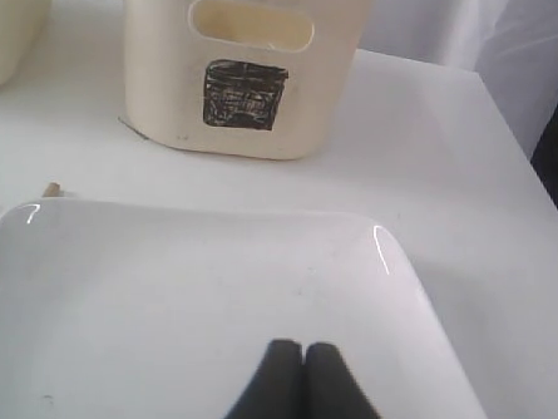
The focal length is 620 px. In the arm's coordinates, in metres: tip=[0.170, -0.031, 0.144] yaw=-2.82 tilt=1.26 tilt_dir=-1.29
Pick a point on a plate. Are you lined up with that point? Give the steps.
Plate: at (156, 319)
Going straight down, the gripper lands: below the image
Offset right in the image ≈ -0.054 m
Offset up in the image ≈ 0.157 m
Image right, in the arm's axes = (cos(yaw), sin(yaw)) = (cos(-2.82), sin(-2.82)) = (-0.949, -0.316)
Image up, in the arm's axes = (-sin(yaw), cos(yaw)) = (0.316, -0.949)
Move = offset right × image right + offset up × image up = -0.054 × (-0.949, -0.316) + 0.157 × (0.316, -0.949) = (0.101, -0.132) m
Target = tip + move = (0.170, -0.031) + (0.101, -0.132) = (0.271, -0.163) m
Distance to move = √(0.101² + (-0.132)²) = 0.166 m
Lined up (within 0.02 m)? 0.166 ≥ 0.02, so no
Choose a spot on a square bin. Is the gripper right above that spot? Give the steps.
Square bin: at (250, 58)
Going straight down, the gripper lands: below the image
Offset right in the image ≈ -0.024 m
Offset up in the image ≈ 0.323 m
Image right, in the arm's axes = (cos(yaw), sin(yaw)) = (cos(-2.82), sin(-2.82)) = (-0.949, -0.316)
Image up, in the arm's axes = (-sin(yaw), cos(yaw)) = (0.316, -0.949)
Move = offset right × image right + offset up × image up = -0.024 × (-0.949, -0.316) + 0.323 × (0.316, -0.949) = (0.125, -0.299) m
Target = tip + move = (0.170, -0.031) + (0.125, -0.299) = (0.295, -0.330) m
Distance to move = √(0.125² + (-0.299)²) = 0.324 m
Lined up (within 0.02 m)? 0.324 ≥ 0.02, so no
